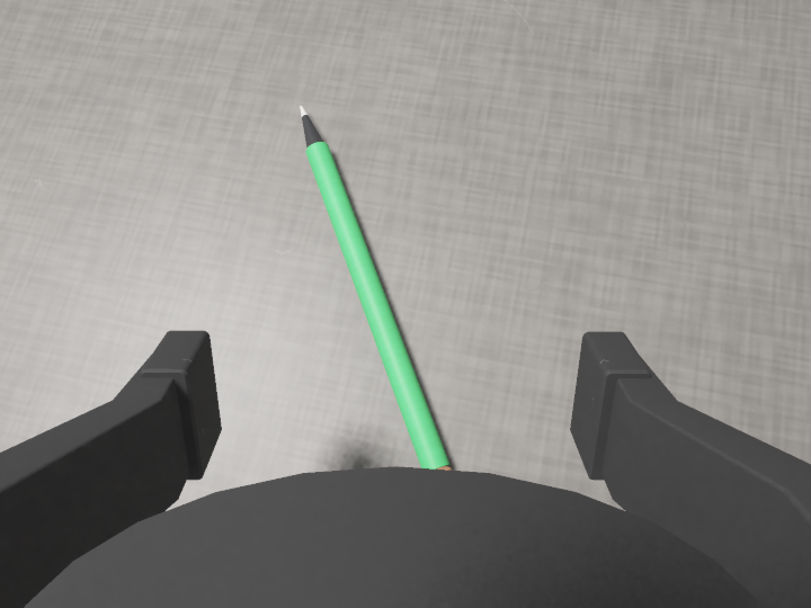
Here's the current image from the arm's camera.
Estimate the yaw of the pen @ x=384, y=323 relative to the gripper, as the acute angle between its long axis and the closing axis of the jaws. 70 deg
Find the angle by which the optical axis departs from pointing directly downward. 19 deg
